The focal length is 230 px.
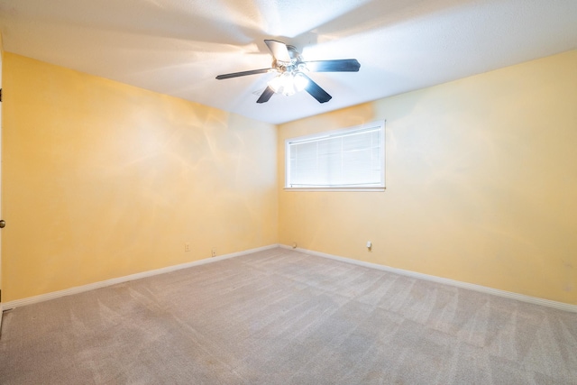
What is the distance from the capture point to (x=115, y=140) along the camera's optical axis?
284 cm

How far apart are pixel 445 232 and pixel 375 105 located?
1985mm

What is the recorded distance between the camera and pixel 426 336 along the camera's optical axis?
182 centimetres

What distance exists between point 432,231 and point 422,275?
23.5 inches

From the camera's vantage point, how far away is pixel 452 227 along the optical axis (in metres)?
2.81

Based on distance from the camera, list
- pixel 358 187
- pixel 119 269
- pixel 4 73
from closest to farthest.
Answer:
pixel 4 73
pixel 119 269
pixel 358 187

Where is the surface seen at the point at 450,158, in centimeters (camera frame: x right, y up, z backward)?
(198, 42, -282)

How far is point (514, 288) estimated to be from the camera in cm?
244

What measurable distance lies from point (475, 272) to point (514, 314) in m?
0.56

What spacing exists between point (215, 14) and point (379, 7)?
1208mm

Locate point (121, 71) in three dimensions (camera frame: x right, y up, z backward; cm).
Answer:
(-188, 136, -259)

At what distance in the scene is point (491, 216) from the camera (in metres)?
2.57

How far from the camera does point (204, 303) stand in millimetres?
2354

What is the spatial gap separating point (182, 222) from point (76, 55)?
2192 millimetres

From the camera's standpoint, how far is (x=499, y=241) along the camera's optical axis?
253 centimetres

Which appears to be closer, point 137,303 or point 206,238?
point 137,303

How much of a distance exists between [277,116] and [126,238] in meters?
2.99

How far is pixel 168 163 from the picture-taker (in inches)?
129

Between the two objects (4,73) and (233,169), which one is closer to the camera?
(4,73)

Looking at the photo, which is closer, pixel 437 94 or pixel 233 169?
pixel 437 94

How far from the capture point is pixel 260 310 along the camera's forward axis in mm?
2213

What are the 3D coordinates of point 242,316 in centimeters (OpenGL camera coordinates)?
(-42, -113, -210)

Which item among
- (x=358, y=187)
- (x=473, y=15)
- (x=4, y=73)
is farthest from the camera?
(x=358, y=187)
